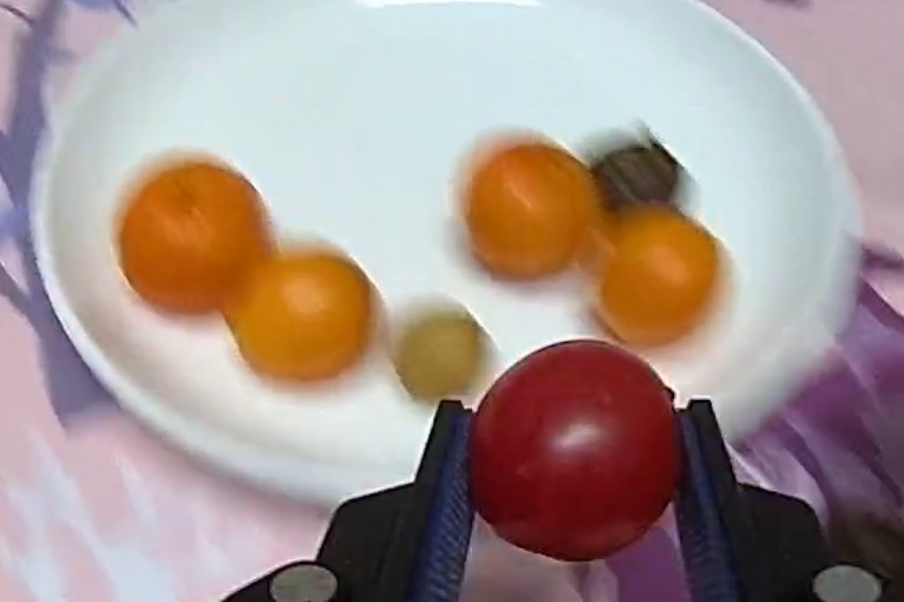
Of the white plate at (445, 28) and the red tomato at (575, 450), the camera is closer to the red tomato.
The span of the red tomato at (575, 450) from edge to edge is 1 in.
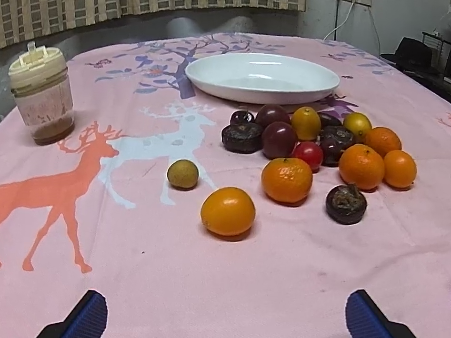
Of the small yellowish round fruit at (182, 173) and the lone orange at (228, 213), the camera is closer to the lone orange.
